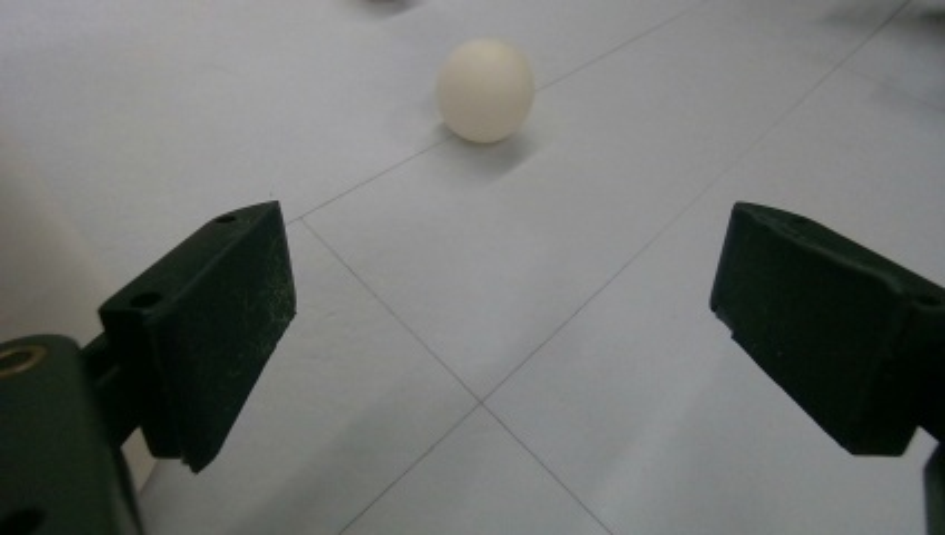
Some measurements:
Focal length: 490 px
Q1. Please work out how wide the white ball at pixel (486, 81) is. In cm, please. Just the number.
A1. 3.7

